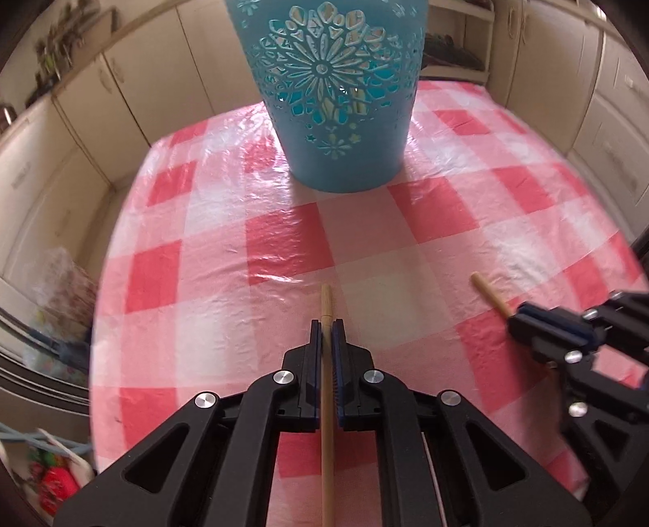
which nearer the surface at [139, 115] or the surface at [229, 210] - the surface at [229, 210]
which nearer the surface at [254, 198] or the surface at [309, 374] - the surface at [309, 374]
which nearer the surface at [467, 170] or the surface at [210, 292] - the surface at [210, 292]
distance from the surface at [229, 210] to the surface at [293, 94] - 11 cm
